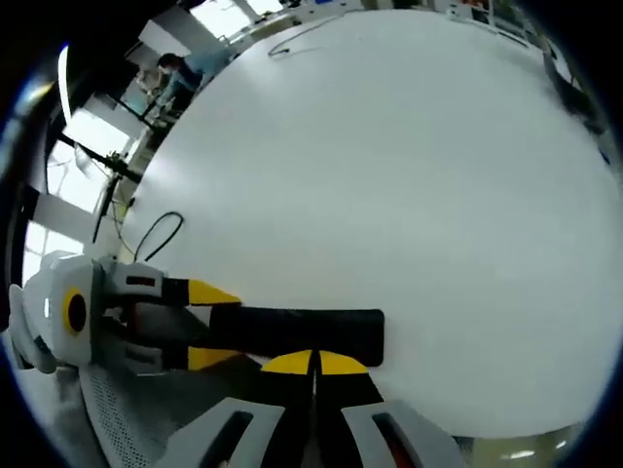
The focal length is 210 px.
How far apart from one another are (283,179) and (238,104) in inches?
11.06

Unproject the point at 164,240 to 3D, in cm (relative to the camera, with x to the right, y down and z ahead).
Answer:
(-24.4, -1.9, 27.6)

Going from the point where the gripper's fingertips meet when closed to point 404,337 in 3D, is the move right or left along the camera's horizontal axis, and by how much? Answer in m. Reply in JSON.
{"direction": "right", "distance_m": 0.048}

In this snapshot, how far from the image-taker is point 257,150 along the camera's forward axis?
0.230 m

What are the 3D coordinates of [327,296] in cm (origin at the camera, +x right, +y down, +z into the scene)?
(1.0, 3.2, 14.6)

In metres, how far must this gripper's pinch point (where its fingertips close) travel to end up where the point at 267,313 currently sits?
0.049

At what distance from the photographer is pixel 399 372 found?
0.362 ft

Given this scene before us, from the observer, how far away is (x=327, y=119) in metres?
0.197

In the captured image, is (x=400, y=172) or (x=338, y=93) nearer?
(x=400, y=172)

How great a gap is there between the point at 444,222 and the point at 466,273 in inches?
1.54

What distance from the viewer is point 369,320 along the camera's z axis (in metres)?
0.116

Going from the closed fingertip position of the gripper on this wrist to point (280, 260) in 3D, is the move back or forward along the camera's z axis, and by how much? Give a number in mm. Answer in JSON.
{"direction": "forward", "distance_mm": 42}

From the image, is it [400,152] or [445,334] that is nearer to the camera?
[445,334]

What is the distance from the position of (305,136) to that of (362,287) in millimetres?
170

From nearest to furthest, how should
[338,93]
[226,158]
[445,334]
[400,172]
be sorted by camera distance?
1. [445,334]
2. [400,172]
3. [338,93]
4. [226,158]

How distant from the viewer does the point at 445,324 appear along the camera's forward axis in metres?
0.107

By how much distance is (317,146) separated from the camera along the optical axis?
190mm

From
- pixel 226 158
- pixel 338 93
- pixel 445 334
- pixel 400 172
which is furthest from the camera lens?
pixel 226 158

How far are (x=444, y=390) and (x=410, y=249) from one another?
0.339 feet

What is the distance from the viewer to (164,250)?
27.0cm

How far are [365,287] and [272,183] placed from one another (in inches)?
5.40

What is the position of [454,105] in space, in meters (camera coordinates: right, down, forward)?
(0.150, -0.156, 0.138)

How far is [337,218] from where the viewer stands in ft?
0.523

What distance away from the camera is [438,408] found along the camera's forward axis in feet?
0.294

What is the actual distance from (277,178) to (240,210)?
2.05 inches

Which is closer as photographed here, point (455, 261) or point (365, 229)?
point (455, 261)

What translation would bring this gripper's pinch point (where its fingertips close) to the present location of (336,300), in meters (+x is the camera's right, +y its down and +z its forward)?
(0.005, -0.021, 0.014)
